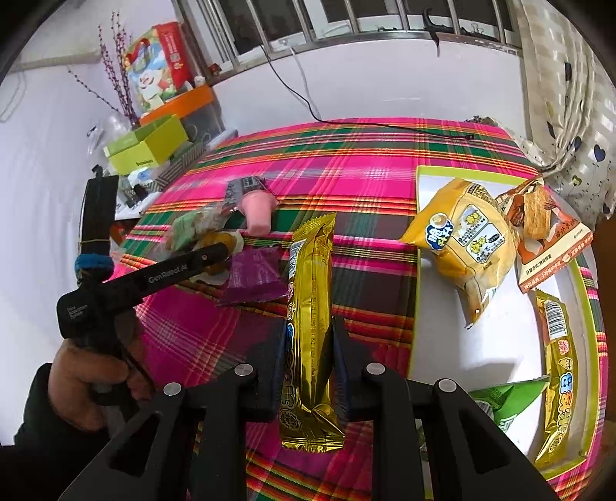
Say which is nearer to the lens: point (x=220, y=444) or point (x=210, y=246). Looks like point (x=220, y=444).
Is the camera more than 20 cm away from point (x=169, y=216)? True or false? true
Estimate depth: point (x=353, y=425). I'd say 12.4 cm.
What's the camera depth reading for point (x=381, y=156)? It's roughly 32.3 cm from the lens.
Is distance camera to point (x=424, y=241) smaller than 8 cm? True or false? false
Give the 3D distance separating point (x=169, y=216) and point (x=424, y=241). About 42.2 cm apart.
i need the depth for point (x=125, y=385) Point (x=125, y=385) sits about 13.0 cm away.
